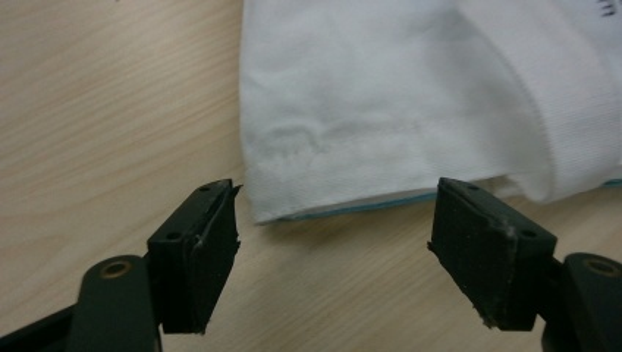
The image puts point (169, 203) at a depth of 151 millimeters.
The distance between the lens and point (28, 60) is 191 millimeters.
Going straight from point (276, 84) to point (24, 27) covers 174 millimeters.
Between point (276, 84) and point (411, 298), the one that lies farther from the camera is point (276, 84).
Point (508, 104) lies at roughly 161 millimeters from the camera.
Point (24, 27) lies at roughly 203 millimeters from the camera.
The vector from point (28, 60) to point (508, 104) has a length of 275 millimeters.
A straight line from point (169, 203) to point (69, 96) would be 95 millimeters long.
